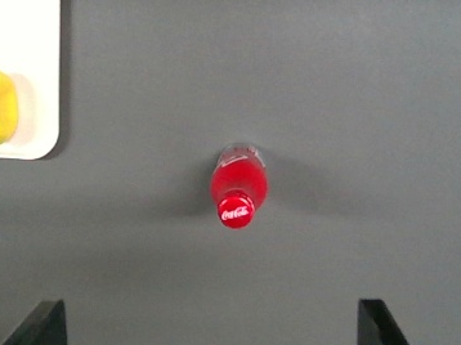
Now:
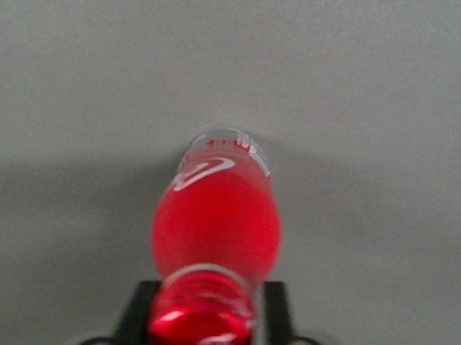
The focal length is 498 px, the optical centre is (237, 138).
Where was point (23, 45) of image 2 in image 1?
[136, 94]
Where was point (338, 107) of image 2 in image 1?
[302, 132]
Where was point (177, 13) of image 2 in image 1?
[218, 80]
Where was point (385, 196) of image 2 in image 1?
[328, 182]
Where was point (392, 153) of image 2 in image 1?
[331, 158]
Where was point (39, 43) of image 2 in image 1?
[144, 93]
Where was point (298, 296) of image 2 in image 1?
[279, 237]
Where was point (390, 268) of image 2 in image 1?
[331, 223]
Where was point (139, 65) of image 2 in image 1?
[197, 107]
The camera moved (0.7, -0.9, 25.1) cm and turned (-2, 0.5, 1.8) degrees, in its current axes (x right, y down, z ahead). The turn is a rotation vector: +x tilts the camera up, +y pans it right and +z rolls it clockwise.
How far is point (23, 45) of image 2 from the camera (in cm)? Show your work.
In image 1: (136, 94)
Lens distortion: small
With the camera's turn undone = (136, 94) rotated by (2, -0.5, -1.8) degrees = (129, 80)
Parallax in x = 129 - 23 = 106 px
Pixels from centre = 129 - 237 = -108 px
Depth = (focal length × move right - pixels from centre × move ahead) / parallax = (498 × 0.7 - (-108) × 25.1) / 106 = (348.6 - (-2710.8)) / 106 = 3059.4 / 106 = 28.9 cm
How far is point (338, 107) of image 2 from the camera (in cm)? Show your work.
In image 1: (302, 132)
Lens distortion: small
With the camera's turn undone = (302, 132) rotated by (2, -0.5, -1.8) degrees = (297, 113)
Parallax in x = 297 - 338 = -41 px
Pixels from centre = 297 - 237 = 60 px
Depth = (focal length × move right - pixels from centre × move ahead) / parallax = (498 × 0.7 - 60 × 25.1) / (-41) = (348.6 - 1506) / (-41) = -1157.4 / (-41) = 28.2 cm
